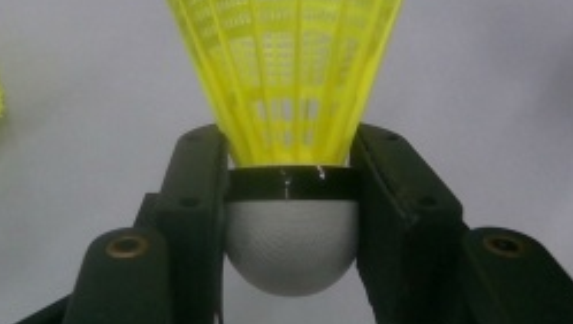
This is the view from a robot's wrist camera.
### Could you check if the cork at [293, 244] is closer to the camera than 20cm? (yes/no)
yes

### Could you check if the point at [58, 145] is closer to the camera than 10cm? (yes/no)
no

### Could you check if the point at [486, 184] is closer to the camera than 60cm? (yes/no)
yes

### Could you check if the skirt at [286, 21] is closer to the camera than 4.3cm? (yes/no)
no

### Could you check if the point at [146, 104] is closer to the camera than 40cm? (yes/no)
yes

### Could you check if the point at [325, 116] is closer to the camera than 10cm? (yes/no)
yes

